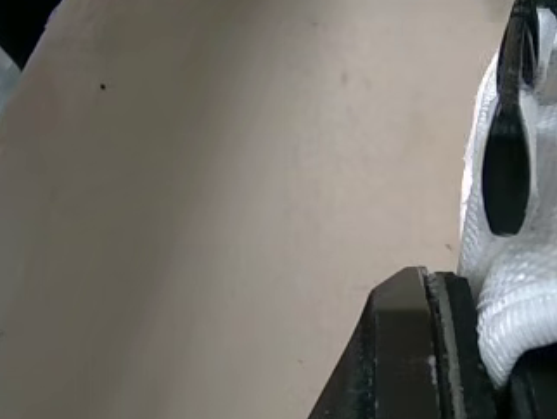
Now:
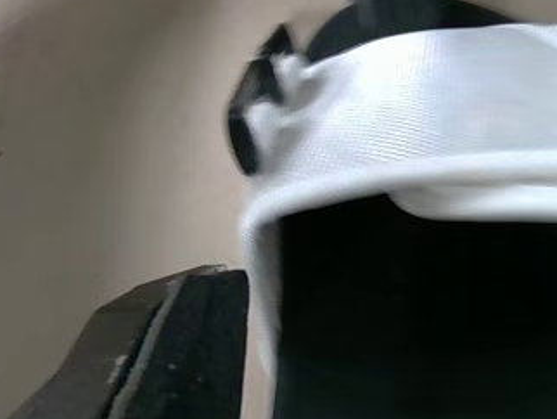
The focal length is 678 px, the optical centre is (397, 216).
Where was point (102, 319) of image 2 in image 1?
on the gripper
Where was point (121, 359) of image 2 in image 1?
on the gripper
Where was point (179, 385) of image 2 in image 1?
on the gripper
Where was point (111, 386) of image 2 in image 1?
on the gripper
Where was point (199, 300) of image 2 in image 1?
on the gripper
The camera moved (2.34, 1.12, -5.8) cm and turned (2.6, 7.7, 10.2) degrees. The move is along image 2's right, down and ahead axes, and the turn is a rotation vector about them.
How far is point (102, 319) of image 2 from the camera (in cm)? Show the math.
Match in image 1: it moves with the camera, so can't triangulate
Depth by eye ≈ 7.3 cm
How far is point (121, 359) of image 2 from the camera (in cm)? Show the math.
Match in image 1: it moves with the camera, so can't triangulate
Depth by eye ≈ 6.6 cm
